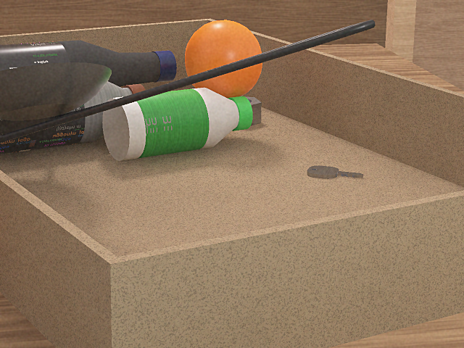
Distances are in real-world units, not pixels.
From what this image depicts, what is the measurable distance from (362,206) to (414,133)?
0.124m

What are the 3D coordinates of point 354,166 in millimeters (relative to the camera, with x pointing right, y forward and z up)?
(103, 958, 6)

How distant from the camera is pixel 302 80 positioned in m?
1.083

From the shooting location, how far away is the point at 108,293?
0.551 metres

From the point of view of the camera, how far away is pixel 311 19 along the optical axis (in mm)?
1488

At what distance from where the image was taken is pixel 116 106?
0.826 meters

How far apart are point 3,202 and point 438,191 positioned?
1.227 ft

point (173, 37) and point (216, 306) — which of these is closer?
point (216, 306)

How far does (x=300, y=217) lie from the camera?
32.76 inches

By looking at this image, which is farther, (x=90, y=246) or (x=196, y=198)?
(x=196, y=198)

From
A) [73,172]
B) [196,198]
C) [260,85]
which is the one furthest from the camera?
[260,85]

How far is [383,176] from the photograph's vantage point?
93.2cm

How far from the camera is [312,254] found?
23.93 inches

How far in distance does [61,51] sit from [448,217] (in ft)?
1.598

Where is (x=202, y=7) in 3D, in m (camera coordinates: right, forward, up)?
(-0.038, 1.451, 0.212)

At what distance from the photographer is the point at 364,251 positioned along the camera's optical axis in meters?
0.627

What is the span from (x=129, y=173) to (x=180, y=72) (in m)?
0.316
